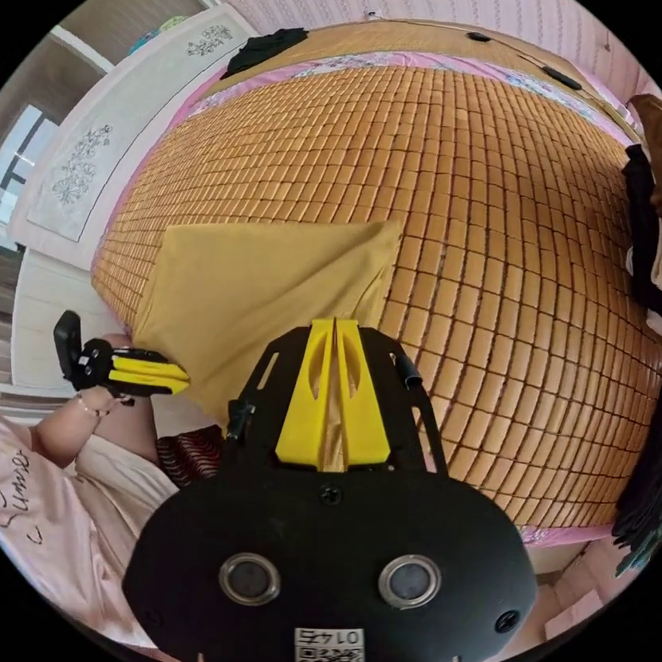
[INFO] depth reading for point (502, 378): 8.0 inches
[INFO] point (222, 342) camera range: 12.3 inches
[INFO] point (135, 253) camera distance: 18.7 inches
